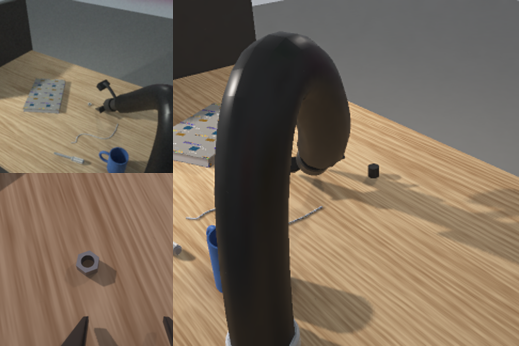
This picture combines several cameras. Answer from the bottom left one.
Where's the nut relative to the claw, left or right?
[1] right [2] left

2

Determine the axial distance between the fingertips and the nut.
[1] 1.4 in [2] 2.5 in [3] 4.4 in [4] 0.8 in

1

